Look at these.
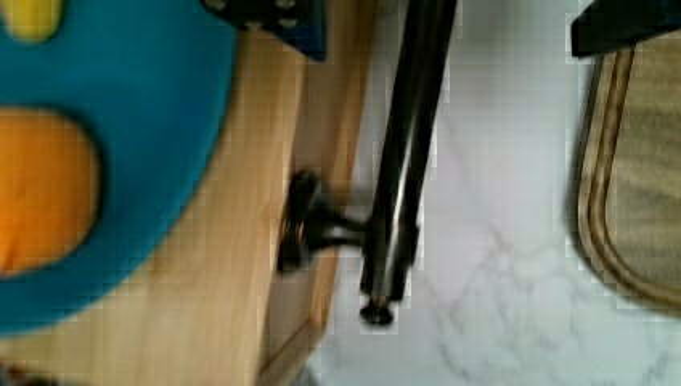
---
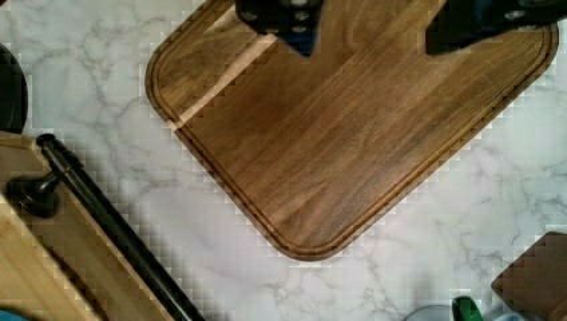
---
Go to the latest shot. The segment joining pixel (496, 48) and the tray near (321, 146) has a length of eight inches.
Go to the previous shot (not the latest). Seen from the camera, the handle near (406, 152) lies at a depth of nine inches.
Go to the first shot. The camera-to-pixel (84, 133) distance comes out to eight inches.
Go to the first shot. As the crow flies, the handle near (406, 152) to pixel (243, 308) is four inches.
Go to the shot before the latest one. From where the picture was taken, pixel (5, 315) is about eight inches away.
